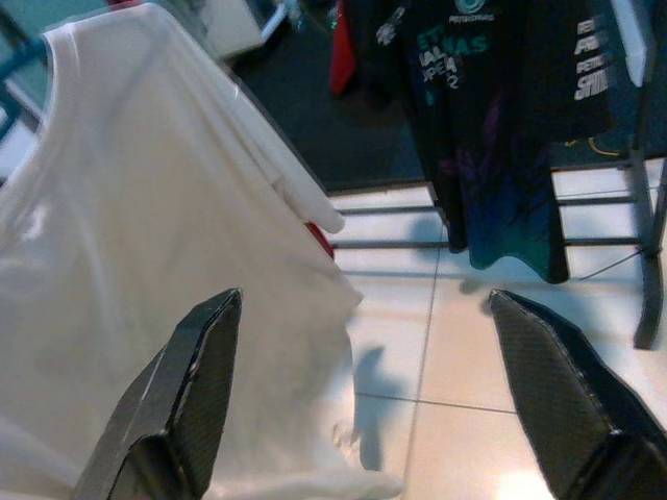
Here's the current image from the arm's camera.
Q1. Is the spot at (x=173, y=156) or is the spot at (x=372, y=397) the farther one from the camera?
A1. The spot at (x=372, y=397)

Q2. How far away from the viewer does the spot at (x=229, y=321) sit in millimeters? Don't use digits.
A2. Ninety-eight millimetres

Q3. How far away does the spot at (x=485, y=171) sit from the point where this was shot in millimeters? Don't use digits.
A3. Six hundred eighty-six millimetres

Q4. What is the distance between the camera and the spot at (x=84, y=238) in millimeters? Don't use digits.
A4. Two hundred ninety-nine millimetres

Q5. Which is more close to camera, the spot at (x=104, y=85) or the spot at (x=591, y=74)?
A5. The spot at (x=104, y=85)

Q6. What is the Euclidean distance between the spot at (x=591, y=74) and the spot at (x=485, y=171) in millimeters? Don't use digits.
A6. Two hundred twenty-three millimetres

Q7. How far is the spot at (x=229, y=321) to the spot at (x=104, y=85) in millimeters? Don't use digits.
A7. Two hundred eighty-five millimetres

